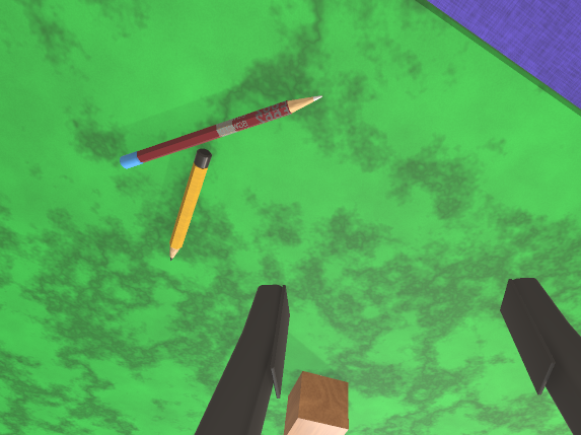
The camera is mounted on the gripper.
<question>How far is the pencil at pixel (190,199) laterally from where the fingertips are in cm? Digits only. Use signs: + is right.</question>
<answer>-11.5</answer>
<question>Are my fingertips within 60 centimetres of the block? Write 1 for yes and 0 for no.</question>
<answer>1</answer>
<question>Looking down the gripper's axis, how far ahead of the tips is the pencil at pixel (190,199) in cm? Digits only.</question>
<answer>12.0</answer>
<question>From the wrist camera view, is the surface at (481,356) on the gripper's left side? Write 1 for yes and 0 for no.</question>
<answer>0</answer>
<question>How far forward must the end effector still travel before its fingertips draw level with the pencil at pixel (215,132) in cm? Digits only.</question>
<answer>11.9</answer>
